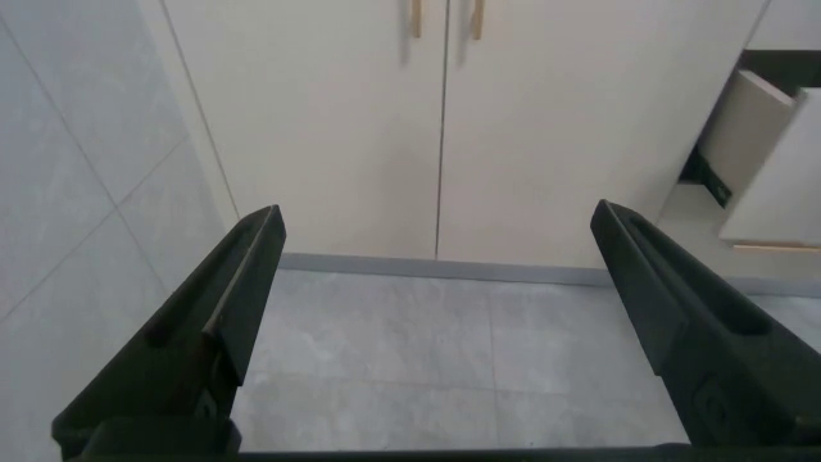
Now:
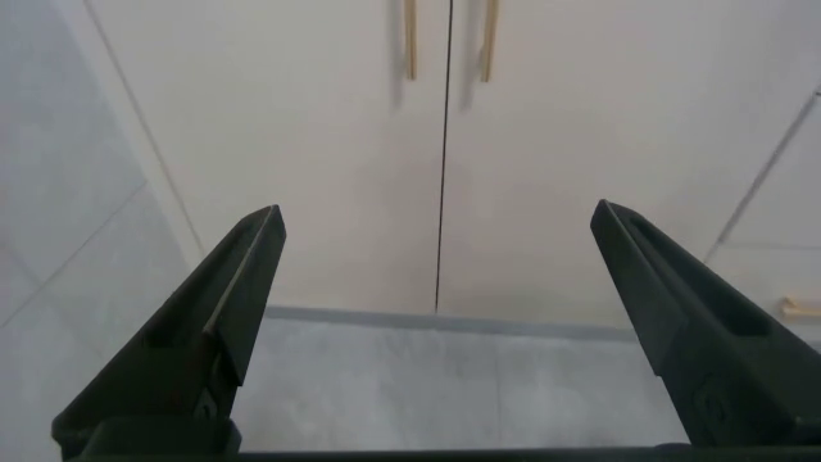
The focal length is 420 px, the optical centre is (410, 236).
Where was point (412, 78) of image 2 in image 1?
[417, 37]
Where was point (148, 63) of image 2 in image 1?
[198, 25]
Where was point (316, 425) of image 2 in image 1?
[331, 354]
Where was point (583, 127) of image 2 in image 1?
[558, 79]
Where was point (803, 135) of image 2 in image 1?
[739, 85]
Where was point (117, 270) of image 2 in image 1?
[167, 203]
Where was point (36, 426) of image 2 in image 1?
[112, 319]
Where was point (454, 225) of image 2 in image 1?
[452, 170]
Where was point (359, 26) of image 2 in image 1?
out of view
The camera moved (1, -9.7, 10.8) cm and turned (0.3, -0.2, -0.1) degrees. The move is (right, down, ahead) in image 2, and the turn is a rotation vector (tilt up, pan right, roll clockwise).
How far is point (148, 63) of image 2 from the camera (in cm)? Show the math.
Match in image 1: (198, 25)
Lens distortion: small
Without the rotation = (198, 25) rotated by (-0.3, 0.2, 0.1) degrees = (201, 28)
Parallax in x = 201 - 148 = 53 px
Pixels from centre = 201 - 410 = -209 px
Depth = (focal length * move right - pixels from centre * move ahead) / parallax = (420 * 1 - (-209) * 10.8) / 53 = (420 - (-2257.2)) / 53 = 2677.2 / 53 = 50.5 cm
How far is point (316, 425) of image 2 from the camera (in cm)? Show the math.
Match in image 1: (331, 354)
Lens distortion: small
Without the rotation = (331, 354) rotated by (-0.3, 0.2, 0.1) degrees = (332, 356)
Parallax in y = 356 - 425 = -69 px
Pixels from centre = 356 - 236 = 120 px
Depth = (focal length * move down - pixels from centre * move ahead) / parallax = (420 * (-9.7) - 120 * 10.8) / (-69) = (-4074 - 1296) / (-69) = -5370 / (-69) = 77.8 cm
